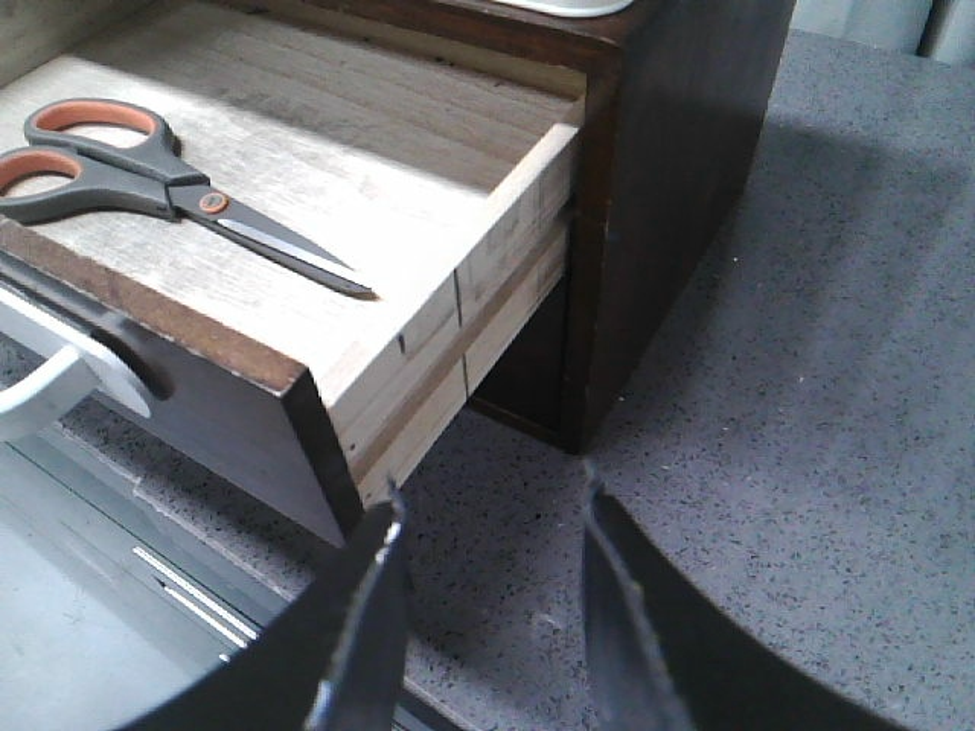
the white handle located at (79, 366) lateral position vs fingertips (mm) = 110 to the left
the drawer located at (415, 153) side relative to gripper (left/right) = left
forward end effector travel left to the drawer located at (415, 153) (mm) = 235
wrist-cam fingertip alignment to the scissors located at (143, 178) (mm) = 140 to the left / 29 up
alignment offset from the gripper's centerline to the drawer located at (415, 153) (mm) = 31 to the left / 37 up
